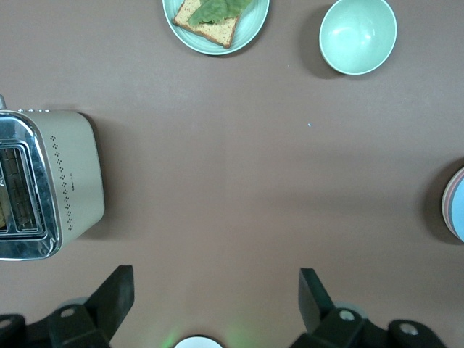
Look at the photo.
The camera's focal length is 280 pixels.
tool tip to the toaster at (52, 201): 15.9 inches
